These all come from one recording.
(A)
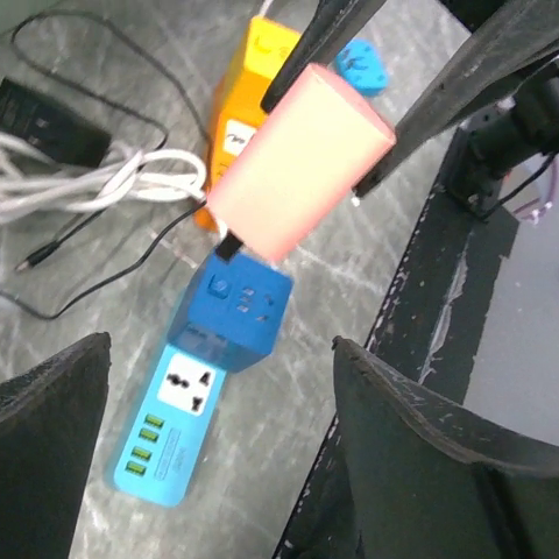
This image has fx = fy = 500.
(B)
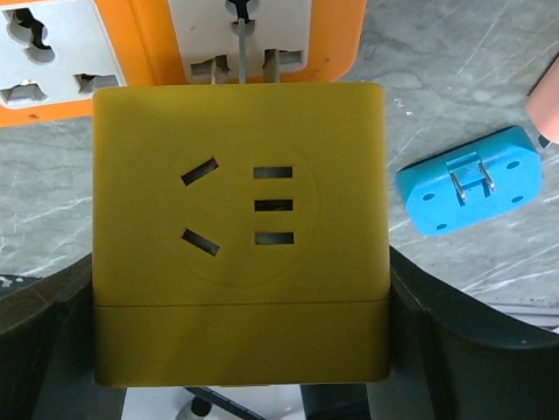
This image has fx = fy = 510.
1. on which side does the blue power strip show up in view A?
Left
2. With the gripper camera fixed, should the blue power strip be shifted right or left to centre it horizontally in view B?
Left
